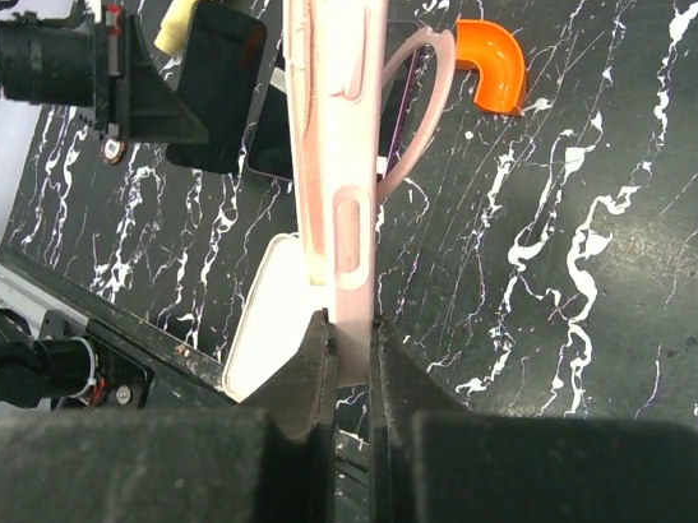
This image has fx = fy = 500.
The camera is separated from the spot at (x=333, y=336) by 12.3 centimetres.
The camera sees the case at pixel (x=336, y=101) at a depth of 10.1 centimetres.
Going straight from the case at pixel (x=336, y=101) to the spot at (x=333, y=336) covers 5.5 centimetres.
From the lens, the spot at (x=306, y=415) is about 7.8 centimetres away.
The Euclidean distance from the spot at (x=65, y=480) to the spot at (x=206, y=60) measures 46.1 centimetres.
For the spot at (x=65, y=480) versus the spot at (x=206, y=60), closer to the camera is the spot at (x=65, y=480).
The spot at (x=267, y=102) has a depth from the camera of 47.7 centimetres.
